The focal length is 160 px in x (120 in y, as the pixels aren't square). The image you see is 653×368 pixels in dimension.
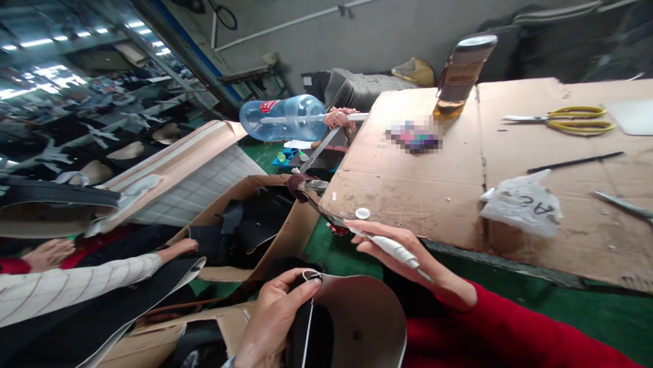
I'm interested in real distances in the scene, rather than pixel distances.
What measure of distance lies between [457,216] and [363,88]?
947 millimetres

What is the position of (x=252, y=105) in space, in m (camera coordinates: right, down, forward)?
(-0.345, -0.488, 0.772)

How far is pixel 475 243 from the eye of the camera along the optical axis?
270mm

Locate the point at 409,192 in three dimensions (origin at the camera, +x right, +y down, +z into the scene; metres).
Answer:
(0.191, 0.026, 0.359)

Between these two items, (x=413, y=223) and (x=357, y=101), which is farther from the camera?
(x=357, y=101)

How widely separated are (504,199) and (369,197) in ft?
0.766

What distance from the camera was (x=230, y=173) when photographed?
1.096 meters

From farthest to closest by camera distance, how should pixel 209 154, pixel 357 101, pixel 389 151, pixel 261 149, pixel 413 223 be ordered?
pixel 261 149
pixel 209 154
pixel 357 101
pixel 389 151
pixel 413 223

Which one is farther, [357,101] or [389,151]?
[357,101]

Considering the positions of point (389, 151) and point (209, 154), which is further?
point (209, 154)

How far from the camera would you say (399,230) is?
0.231m

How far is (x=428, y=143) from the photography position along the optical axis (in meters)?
0.427

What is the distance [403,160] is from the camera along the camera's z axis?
41.9cm

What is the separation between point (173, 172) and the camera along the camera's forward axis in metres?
0.920

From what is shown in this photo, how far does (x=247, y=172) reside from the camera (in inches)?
46.11

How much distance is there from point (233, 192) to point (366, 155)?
0.894m

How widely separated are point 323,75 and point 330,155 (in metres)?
0.979

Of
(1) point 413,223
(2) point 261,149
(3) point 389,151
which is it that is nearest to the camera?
(1) point 413,223

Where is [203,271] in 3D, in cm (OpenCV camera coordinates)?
(-54.6, 51.7, 76.2)

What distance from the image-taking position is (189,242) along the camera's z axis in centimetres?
71.0

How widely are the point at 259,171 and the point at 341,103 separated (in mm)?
828

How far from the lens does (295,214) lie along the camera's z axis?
0.777 metres

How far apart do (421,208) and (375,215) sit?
0.097m
